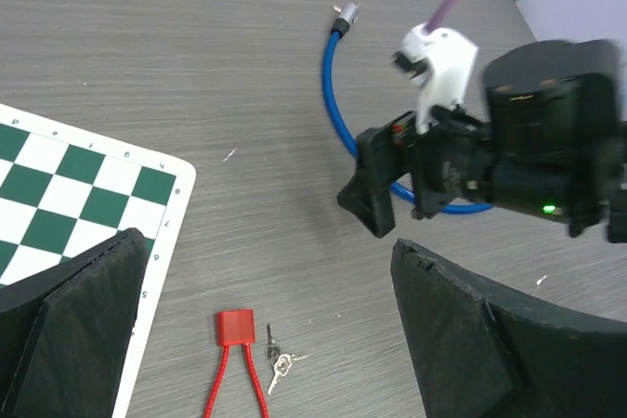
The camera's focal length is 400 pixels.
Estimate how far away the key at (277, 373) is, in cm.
35.3
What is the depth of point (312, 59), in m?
0.567
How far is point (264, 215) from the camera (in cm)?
44.5
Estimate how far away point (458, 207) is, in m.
0.532
